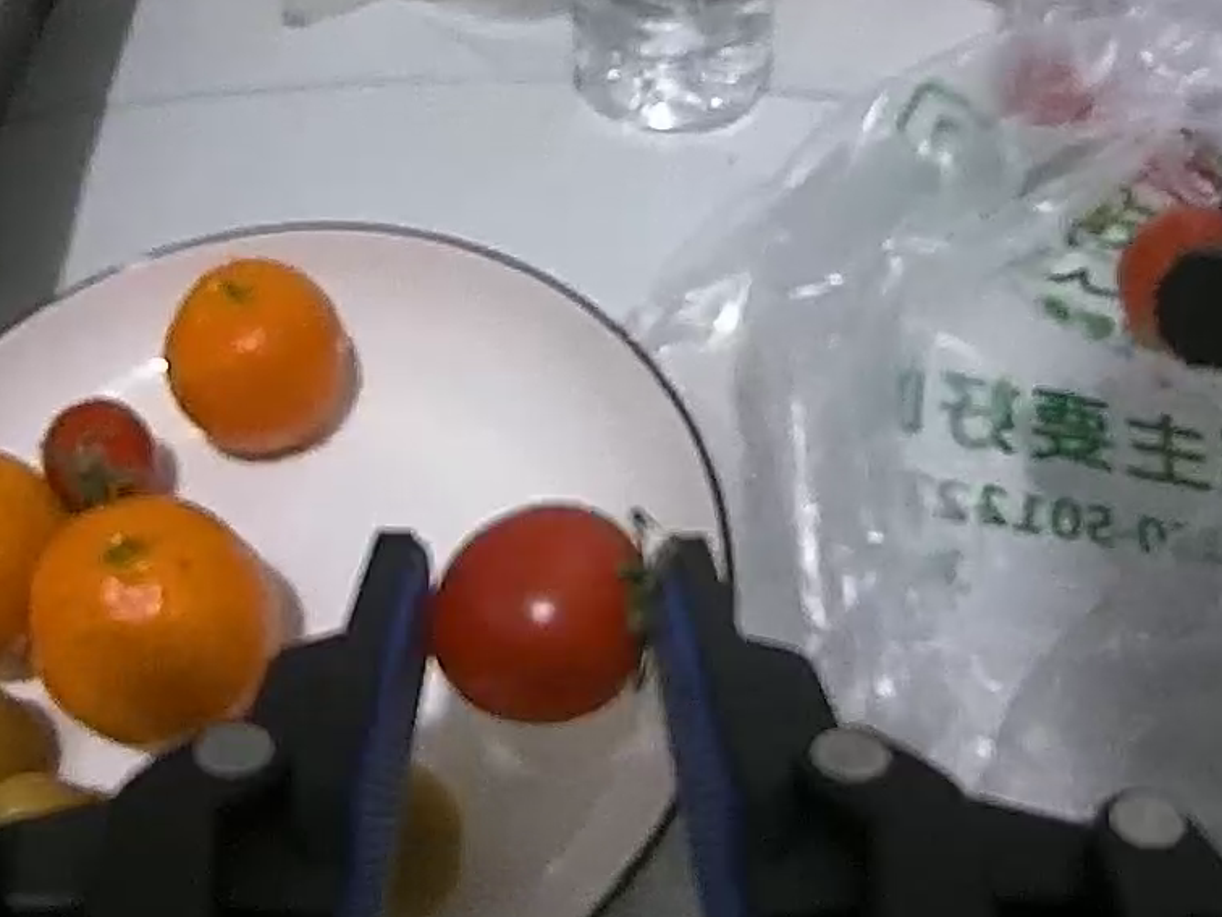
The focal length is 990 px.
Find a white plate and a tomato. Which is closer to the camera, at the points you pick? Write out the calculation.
White plate: at (500, 395), depth ≈ 20.7 cm
Tomato: at (535, 636), depth ≈ 10.7 cm
Compare the depths: 10.7 < 20.7
Closer to the camera: tomato
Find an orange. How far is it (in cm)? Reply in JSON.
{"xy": [149, 607], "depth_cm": 14.1}
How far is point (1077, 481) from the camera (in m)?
0.195
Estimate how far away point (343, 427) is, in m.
0.213
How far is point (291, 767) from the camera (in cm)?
7.6
